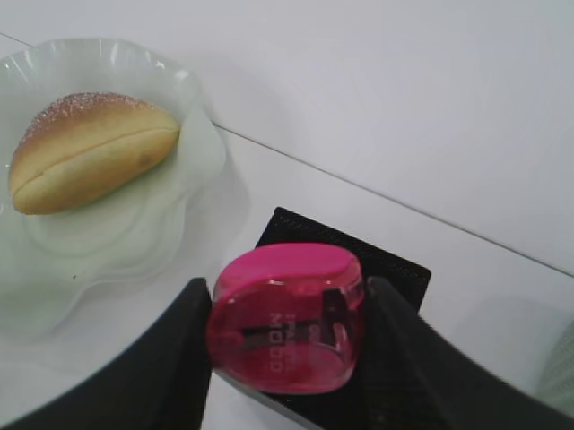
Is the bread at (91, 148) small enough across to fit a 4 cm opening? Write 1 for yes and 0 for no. 0
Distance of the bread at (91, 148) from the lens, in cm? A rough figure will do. ~29 cm
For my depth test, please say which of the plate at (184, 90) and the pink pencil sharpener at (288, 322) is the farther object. the plate
